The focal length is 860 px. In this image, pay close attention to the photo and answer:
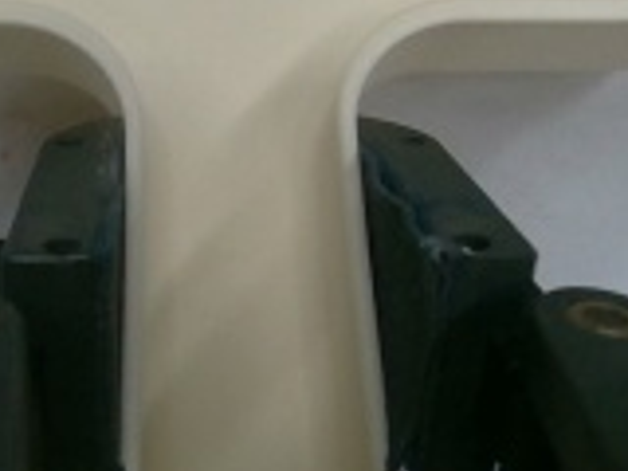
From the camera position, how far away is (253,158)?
0.106 meters

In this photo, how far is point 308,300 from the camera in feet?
0.337

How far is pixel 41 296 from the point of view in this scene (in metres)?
0.070

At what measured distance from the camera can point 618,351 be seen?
0.069 metres

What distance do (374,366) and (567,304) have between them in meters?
0.023

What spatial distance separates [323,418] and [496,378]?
0.028 metres

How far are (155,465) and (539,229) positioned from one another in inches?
2.87

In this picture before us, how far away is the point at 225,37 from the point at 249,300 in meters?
0.035

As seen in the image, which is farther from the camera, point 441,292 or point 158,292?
point 158,292

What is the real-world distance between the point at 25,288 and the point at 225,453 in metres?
0.037

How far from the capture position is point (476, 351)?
3.03 inches

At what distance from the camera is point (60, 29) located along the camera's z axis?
89 mm

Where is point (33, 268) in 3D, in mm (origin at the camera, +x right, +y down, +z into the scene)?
(-24, 3, 69)

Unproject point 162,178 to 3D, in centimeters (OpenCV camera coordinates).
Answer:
(-1.9, -0.7, 10.3)

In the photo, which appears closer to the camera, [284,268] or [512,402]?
[512,402]

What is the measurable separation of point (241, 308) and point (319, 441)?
1.8 cm

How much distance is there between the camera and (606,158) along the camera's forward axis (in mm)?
141

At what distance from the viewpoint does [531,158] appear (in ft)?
0.458

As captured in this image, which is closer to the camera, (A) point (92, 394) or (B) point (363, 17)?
(A) point (92, 394)

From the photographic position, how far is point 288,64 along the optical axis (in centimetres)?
11.1

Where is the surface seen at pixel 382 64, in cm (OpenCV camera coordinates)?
(0.7, -1.9, 9.8)
